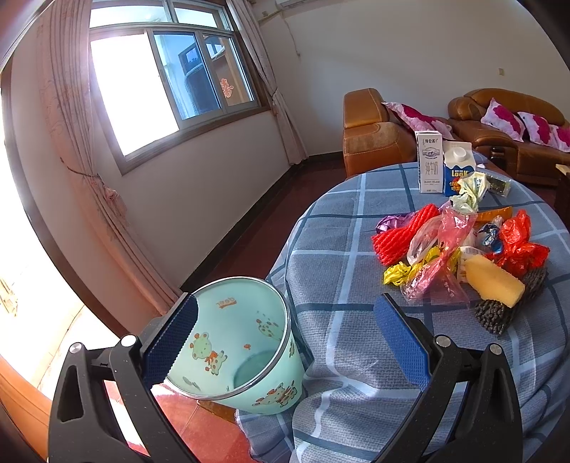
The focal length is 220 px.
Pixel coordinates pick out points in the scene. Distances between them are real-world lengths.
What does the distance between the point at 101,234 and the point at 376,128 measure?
1.536 meters

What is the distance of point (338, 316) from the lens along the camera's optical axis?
0.233 m

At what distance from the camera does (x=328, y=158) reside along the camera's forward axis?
267.6 cm

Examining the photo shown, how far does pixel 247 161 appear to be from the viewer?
1.892 metres

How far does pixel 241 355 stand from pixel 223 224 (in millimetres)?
1284

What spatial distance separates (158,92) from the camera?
1076 millimetres

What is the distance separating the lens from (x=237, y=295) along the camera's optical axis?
1.275 ft

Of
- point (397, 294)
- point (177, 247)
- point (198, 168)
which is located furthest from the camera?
point (198, 168)

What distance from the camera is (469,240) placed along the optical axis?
213 mm

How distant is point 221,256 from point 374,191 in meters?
1.328

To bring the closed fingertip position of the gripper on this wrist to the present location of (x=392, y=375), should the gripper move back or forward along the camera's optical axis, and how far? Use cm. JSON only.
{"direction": "forward", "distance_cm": 2.1}

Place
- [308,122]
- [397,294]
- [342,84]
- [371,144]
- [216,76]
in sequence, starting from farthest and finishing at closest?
1. [308,122]
2. [342,84]
3. [216,76]
4. [371,144]
5. [397,294]

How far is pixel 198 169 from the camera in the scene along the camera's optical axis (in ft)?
4.582

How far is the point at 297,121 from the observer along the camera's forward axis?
2483 mm

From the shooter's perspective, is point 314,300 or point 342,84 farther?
point 342,84

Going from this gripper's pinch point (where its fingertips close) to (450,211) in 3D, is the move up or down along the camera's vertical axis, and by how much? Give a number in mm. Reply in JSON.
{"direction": "up", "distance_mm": 58}

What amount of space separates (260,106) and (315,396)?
8.315ft

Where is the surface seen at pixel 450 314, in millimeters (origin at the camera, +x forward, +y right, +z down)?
(186, 188, 91)

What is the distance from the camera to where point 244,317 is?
0.418 m

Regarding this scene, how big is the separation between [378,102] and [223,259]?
1585 mm

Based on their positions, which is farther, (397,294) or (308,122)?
(308,122)

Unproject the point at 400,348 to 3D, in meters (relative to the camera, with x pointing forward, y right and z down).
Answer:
(0.074, 0.048, 0.048)

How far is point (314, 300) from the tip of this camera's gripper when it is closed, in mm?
147

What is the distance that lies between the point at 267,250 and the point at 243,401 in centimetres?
132.9

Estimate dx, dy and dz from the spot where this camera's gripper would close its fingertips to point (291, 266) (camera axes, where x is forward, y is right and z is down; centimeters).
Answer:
(20.6, 1.0, 1.4)

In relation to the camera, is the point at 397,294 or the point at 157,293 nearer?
the point at 397,294

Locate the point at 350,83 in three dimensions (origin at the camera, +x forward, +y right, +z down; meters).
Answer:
(2.022, 0.750, -1.740)
